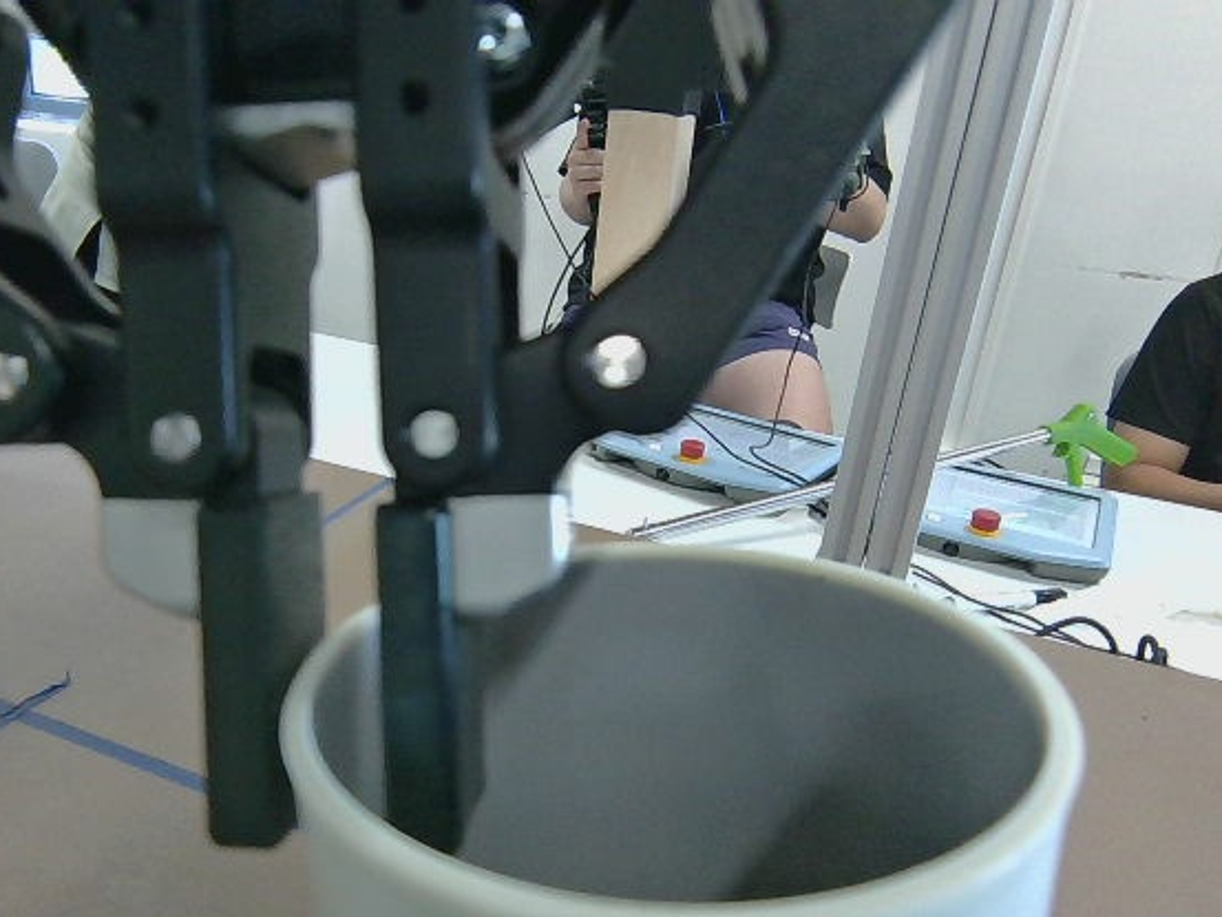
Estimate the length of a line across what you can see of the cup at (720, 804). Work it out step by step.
Real size ~ 7.6 cm
Opposite edges: (297, 804), (1072, 804)
Size in the image = 1072 - 297 = 775 px
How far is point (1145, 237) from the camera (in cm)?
223.0
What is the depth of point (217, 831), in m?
0.118
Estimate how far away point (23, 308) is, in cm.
10.5
